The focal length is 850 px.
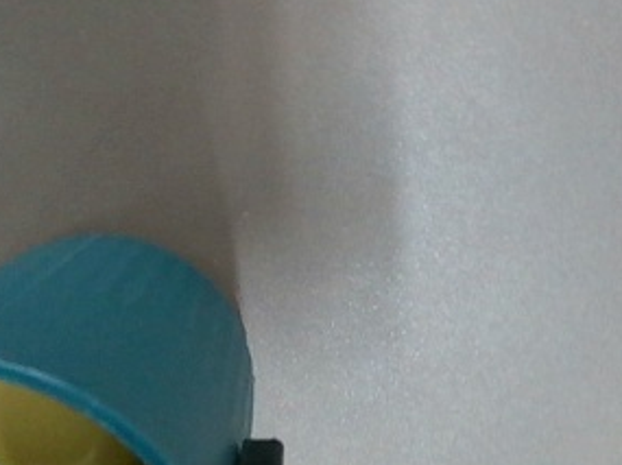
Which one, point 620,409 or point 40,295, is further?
point 620,409

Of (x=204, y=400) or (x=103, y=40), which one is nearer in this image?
(x=204, y=400)

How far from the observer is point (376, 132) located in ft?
0.67

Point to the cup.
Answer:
[22,391]

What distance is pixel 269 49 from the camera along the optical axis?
0.20 metres

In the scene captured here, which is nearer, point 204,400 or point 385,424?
point 204,400

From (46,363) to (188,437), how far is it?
0.083 feet

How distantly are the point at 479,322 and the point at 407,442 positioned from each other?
0.04 metres

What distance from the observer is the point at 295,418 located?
219mm

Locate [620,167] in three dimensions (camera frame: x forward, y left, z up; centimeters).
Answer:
(20.8, -7.6, 1.6)

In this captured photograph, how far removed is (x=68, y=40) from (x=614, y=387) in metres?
0.16

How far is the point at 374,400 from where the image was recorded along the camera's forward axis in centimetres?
21.9

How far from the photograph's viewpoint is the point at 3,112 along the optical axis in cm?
19.7

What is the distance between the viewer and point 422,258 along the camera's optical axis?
211mm

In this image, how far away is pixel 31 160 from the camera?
0.20 metres

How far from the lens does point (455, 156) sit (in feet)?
0.67

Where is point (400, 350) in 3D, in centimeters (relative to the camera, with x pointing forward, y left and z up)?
(21.6, -2.2, -2.9)

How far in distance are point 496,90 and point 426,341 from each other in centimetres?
6.5
